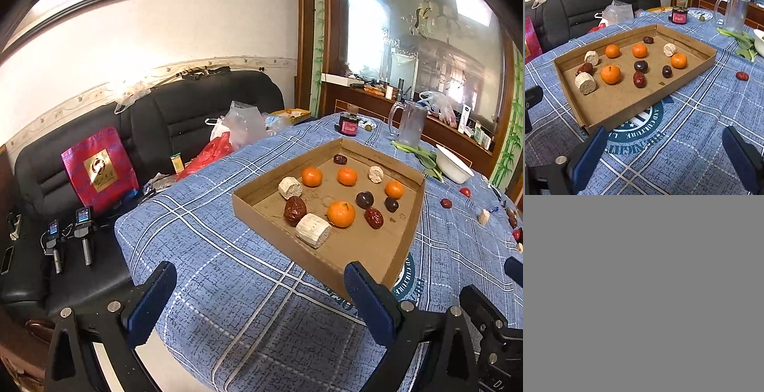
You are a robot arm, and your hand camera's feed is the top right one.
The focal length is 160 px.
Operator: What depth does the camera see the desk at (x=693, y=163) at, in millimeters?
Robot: 184 millimeters.
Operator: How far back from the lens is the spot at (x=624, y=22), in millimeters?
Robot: 501 millimeters.
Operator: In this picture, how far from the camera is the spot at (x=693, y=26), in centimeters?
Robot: 51.3 centimeters.
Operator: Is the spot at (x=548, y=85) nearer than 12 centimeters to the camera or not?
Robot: No.
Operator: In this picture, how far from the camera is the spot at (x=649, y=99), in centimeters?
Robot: 23.1 centimeters.
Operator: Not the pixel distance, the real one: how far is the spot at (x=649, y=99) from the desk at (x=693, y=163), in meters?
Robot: 0.108 meters.
